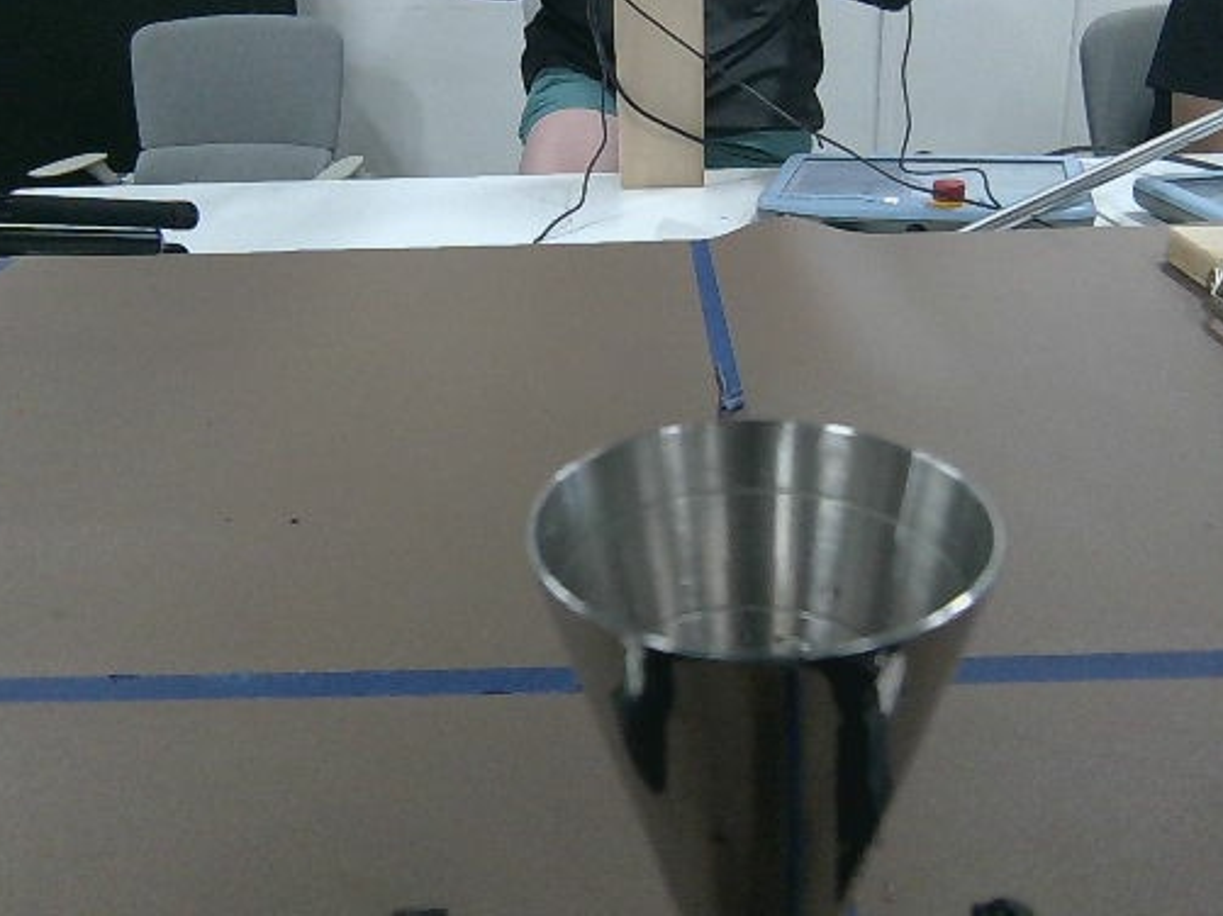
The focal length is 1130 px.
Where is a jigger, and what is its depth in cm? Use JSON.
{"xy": [766, 585], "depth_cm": 14.0}
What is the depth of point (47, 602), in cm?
32.0
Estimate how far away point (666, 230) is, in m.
1.08
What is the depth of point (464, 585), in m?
0.32
